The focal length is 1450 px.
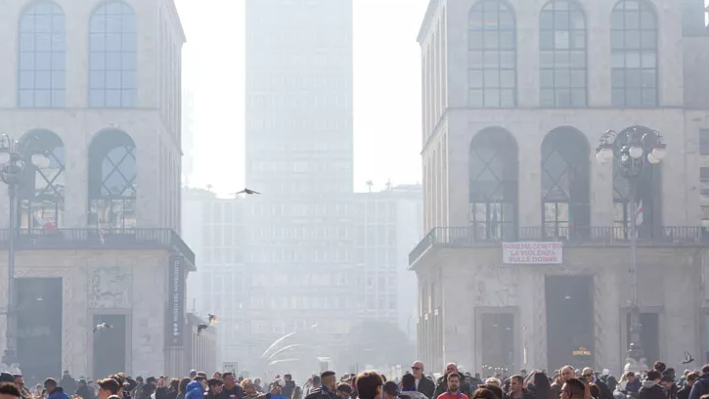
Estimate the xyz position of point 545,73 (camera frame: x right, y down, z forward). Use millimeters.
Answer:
(8401, -5542, 64409)

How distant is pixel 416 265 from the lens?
246ft

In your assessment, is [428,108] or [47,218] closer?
[47,218]

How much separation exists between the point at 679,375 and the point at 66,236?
1040 inches

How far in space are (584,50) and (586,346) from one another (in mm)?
13084

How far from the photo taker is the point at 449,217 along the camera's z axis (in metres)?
64.4

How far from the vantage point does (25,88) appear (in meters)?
63.2

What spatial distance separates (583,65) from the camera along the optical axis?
6439 centimetres

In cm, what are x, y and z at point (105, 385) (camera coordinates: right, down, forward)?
(-273, 204, 1575)

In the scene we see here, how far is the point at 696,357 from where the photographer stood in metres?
61.1

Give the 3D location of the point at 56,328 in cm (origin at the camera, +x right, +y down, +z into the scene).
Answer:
(-1259, 543, 6069)

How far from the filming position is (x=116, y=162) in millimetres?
64069

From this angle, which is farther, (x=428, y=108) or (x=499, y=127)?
(x=428, y=108)

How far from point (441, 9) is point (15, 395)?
60992 mm

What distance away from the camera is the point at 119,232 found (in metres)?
61.6

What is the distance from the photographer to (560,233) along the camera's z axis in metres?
63.7

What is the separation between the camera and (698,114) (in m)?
63.8

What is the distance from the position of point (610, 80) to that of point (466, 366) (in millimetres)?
14098

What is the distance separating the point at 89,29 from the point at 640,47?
24353 mm

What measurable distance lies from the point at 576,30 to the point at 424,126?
15.1 meters
